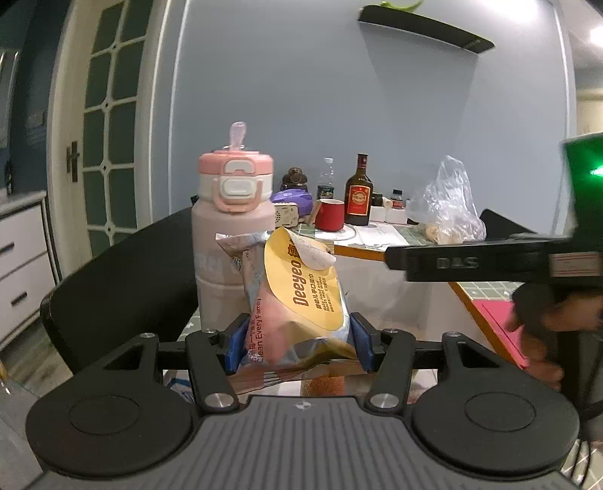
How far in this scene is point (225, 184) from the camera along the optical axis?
0.204 meters

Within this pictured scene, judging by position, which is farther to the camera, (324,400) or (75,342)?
(75,342)

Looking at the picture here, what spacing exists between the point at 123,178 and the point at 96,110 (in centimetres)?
46.3

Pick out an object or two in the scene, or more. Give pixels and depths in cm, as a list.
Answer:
- orange-rimmed white box (462, 298): 27.5 cm
- pink bottle (234, 226): 22.3 cm
- red lid (498, 328): 20.7 cm

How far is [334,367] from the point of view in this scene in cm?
12.5

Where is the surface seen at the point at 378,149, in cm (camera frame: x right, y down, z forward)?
(30.6, -40.9, 104.2)

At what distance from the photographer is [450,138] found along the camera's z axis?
100.7cm

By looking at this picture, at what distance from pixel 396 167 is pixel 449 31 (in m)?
0.658

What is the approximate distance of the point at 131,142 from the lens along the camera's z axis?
3.773 ft

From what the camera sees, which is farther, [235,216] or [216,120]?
[216,120]

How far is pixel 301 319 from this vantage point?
121mm

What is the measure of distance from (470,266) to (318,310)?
0.086 meters

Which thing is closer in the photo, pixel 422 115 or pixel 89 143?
pixel 422 115

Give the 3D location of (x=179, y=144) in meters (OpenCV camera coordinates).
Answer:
(-0.519, -0.455, 1.054)

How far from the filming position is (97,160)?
1.190 metres

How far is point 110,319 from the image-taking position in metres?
0.258

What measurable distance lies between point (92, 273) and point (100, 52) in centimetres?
162.3

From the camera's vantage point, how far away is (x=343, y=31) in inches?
34.23
